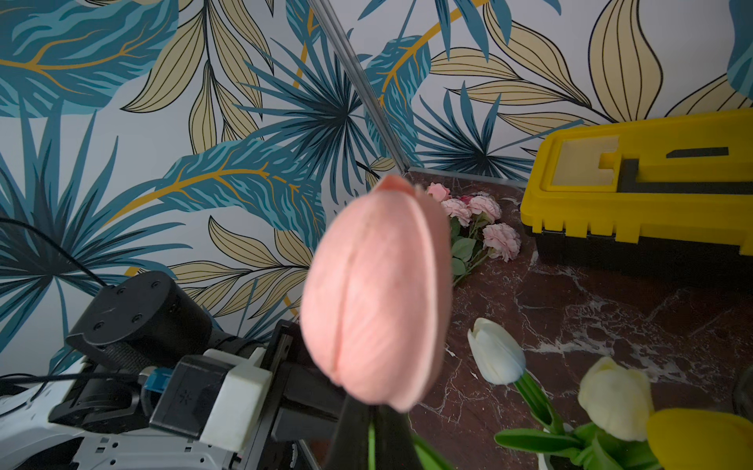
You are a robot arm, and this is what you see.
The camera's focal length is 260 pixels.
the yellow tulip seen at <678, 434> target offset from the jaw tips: 15.7 cm right, then 5.9 cm down, then 1.6 cm forward
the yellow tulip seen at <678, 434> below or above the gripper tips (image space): below
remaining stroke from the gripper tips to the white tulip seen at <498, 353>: 7.5 cm
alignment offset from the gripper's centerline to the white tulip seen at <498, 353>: 9.3 cm right, then 7.4 cm down
